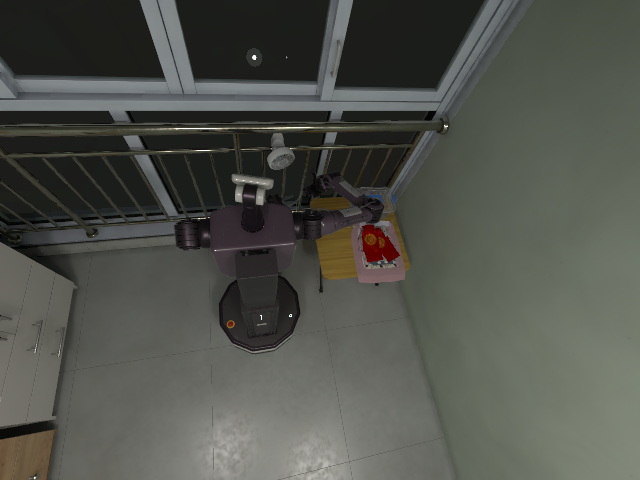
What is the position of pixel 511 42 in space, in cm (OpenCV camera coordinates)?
(79.7, -82.2, 126.4)

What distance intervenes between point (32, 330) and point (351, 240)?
1.847 metres

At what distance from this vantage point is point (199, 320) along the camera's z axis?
2110mm

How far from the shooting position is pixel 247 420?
189.7 centimetres

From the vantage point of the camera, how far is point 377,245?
79.01 inches

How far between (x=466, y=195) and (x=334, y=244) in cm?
82.6

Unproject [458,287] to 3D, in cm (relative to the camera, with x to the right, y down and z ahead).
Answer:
(79.4, 27.2, 174.2)

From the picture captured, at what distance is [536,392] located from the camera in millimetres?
1299

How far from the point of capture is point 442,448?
199.4 centimetres

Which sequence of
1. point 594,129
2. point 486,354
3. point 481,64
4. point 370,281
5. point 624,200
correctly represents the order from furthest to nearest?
point 370,281, point 486,354, point 481,64, point 594,129, point 624,200

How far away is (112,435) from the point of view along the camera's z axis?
1.763 m

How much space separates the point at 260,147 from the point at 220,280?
3.583 ft

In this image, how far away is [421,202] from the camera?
6.690 feet

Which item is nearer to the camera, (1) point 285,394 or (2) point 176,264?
(1) point 285,394

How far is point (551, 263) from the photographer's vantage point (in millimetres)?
1181

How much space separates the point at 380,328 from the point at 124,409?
5.670 feet

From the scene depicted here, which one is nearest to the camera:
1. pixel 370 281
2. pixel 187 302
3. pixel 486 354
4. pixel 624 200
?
pixel 624 200

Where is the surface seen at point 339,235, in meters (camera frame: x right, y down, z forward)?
(0.130, -0.030, 2.029)

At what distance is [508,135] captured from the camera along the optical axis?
1.320 meters

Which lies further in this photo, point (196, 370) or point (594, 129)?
point (196, 370)

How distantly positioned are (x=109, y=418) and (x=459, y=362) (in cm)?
209.5

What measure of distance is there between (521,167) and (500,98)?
0.333 meters

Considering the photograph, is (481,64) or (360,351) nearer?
(481,64)
